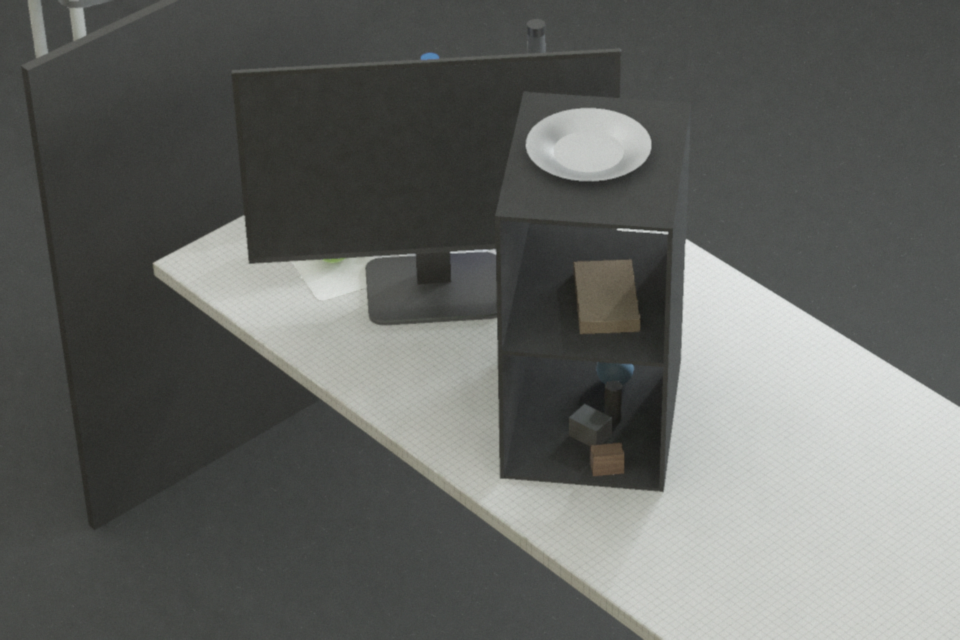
1. Let me know whether the spot at (578, 371) is farther from the camera than 10 m.
(a) No (b) Yes
a
2. Out of the spot at (896, 299) and the cylinder located at (613, 401), which one is the farther away?
(a) the spot at (896, 299) (b) the cylinder located at (613, 401)
a
3. The plate located at (588, 144) is how far from the spot at (636, 458)?
(a) 0.93 m (b) 0.51 m
b
4. Estimate the distance between the camera and the plate located at (588, 144).
(a) 6.01 m (b) 9.34 m (c) 3.87 m (d) 2.49 m
c
5. need distance the spot at (551, 434) to the cylinder located at (613, 401)
(a) 0.04 m (b) 0.07 m (c) 0.11 m (d) 0.18 m
c
6. How much distance separates the camera from the spot at (441, 317)?
(a) 4.33 m (b) 2.19 m (c) 0.56 m (d) 1.10 m
a
7. how far past the monitor located at (395, 168) is the spot at (433, 42), depth-wise
(a) 4.84 m (b) 2.19 m (c) 3.26 m
b
8. Distance, the box located at (606, 297) to the monitor located at (395, 168)?
(a) 1.04 m (b) 0.47 m
b
